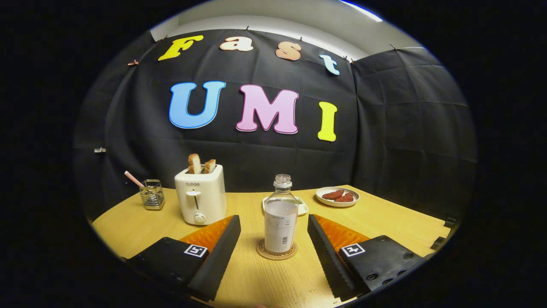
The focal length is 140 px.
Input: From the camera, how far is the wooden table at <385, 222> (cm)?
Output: 31.9cm
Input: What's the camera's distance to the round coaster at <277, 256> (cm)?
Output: 21.8cm
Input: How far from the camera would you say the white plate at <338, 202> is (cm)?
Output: 46.3cm
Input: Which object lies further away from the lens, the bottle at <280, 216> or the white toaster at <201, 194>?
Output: The white toaster
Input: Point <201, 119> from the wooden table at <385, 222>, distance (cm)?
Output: 88.7cm
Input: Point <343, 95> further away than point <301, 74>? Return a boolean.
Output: True
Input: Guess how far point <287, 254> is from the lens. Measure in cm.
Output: 22.2cm
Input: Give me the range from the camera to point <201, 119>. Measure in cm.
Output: 55.8cm
